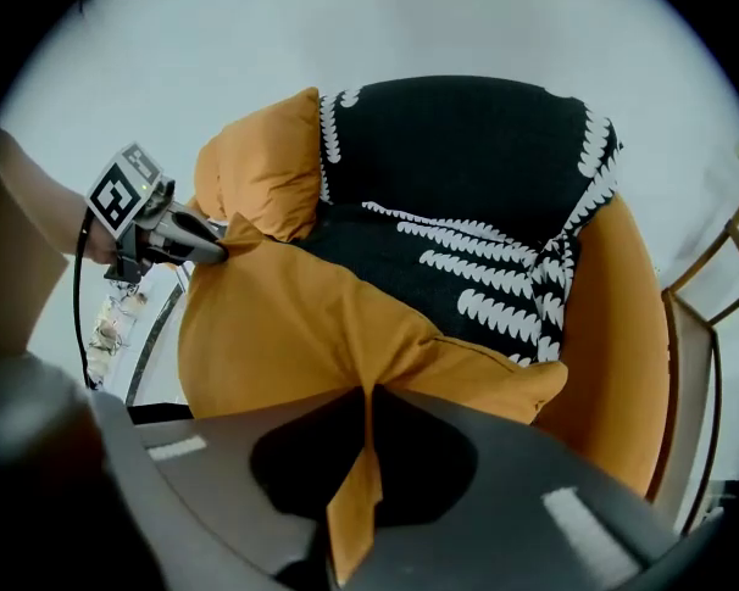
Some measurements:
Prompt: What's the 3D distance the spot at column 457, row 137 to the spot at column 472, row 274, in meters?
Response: About 0.251 m, straight-line.

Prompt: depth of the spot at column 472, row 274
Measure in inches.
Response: Close to 11.6 in.

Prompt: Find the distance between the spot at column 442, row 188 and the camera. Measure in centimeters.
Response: That's 33.1 cm.

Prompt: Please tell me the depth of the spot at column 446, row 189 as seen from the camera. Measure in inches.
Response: The camera is 12.9 in from the spot at column 446, row 189.

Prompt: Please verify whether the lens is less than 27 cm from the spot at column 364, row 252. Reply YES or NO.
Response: NO

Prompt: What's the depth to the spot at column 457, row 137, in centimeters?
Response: Maybe 24.8 cm.

